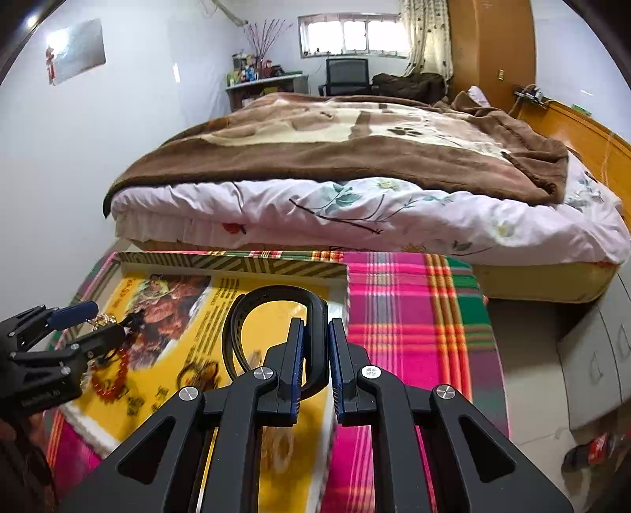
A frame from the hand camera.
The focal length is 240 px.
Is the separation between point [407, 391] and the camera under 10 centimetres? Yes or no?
Yes.
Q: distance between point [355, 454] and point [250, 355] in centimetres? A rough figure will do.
Approx. 12 centimetres.
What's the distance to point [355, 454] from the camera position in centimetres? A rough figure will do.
Approx. 13 centimetres.
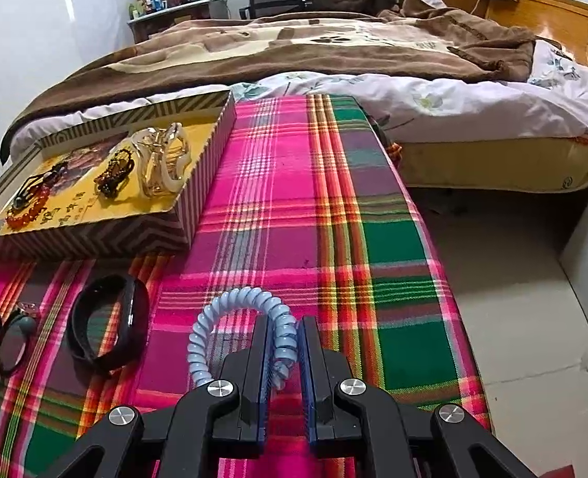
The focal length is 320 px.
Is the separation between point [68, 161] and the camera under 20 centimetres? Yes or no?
No.
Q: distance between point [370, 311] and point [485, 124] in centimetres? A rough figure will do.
Approx. 62 centimetres.
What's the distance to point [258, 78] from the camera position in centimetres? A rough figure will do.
Approx. 66 centimetres.
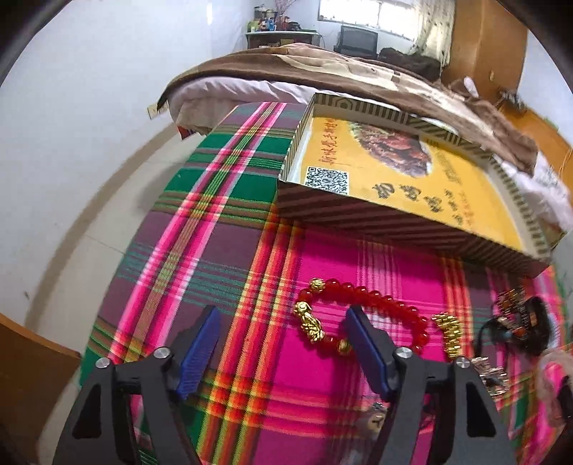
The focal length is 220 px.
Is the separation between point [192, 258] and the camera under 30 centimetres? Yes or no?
Yes.
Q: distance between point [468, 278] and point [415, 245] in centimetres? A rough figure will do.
Approx. 6 centimetres.
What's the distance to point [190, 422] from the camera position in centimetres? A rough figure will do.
Approx. 9 centimetres.
